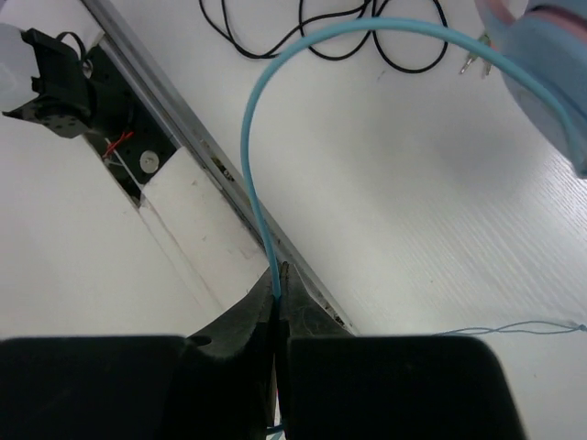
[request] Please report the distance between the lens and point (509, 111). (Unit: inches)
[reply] 12.7 in.
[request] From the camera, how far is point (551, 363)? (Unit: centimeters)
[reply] 32.4 cm.
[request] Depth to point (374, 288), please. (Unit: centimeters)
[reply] 37.9 cm.
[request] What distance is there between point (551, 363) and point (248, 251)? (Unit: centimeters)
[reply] 32.1 cm.
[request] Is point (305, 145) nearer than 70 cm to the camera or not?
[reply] Yes.
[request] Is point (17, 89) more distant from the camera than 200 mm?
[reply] Yes.
